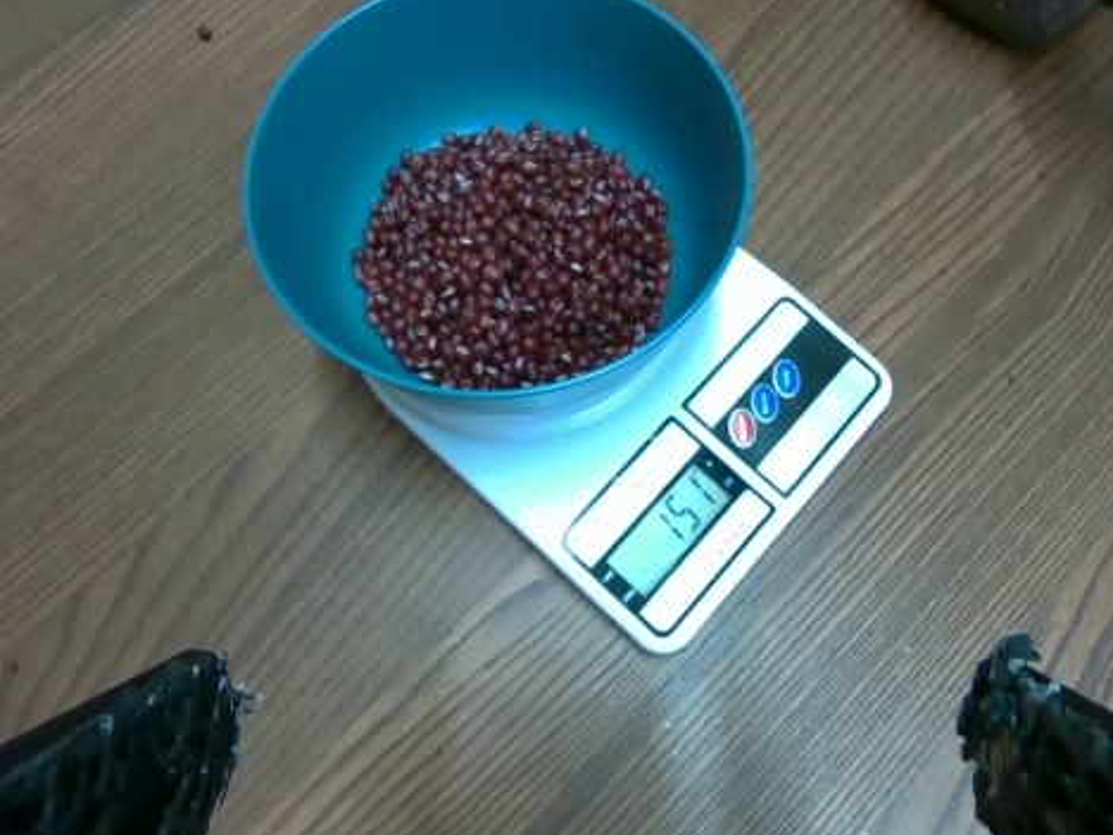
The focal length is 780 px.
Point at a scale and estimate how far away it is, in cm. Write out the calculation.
Position in the image: (652, 479)
Edge pixels: (516, 525), (756, 261)
Size in pixels = sqrt((756 - 516)^2 + (525 - 261)^2) = 357 px
Real size: about 15.0 cm
Distance = focal length * real size / size in pixels = 780 * 15.0 / 357 = 32.8 cm
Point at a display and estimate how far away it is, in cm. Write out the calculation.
Position in the image: (681, 517)
Edge pixels: (624, 580), (712, 480)
Size in pixels = sqrt((712 - 624)^2 + (580 - 480)^2) = 133 px
Real size: about 5.2 cm
Distance = focal length * real size / size in pixels = 780 * 5.2 / 133 = 30.5 cm
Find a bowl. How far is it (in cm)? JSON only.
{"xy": [443, 63], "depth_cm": 29.9}
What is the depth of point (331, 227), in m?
0.293
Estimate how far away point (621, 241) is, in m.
0.302
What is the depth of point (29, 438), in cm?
33.1
